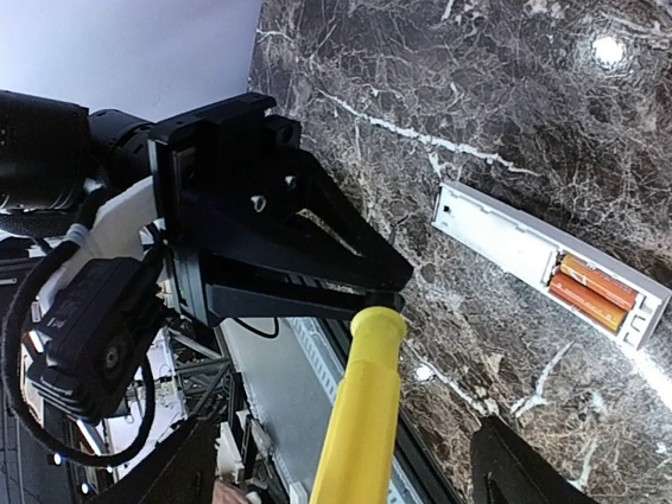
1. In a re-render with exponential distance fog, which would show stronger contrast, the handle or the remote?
the handle
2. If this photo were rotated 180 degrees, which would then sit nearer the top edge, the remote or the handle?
the handle
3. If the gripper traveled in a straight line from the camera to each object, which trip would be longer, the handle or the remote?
the remote
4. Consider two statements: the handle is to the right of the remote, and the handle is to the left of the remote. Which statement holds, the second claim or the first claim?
the second claim
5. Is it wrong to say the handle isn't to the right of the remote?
no
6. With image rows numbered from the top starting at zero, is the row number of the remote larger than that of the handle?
no
